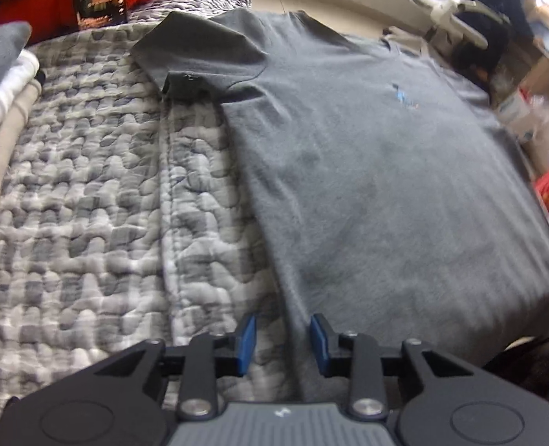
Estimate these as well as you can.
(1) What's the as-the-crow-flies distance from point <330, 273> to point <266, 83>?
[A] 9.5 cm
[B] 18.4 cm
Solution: B
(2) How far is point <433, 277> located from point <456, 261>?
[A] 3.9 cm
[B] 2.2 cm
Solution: A
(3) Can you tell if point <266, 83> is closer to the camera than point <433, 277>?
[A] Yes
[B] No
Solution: B
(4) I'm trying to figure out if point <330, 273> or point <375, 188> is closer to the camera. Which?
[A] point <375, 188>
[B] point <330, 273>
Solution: B
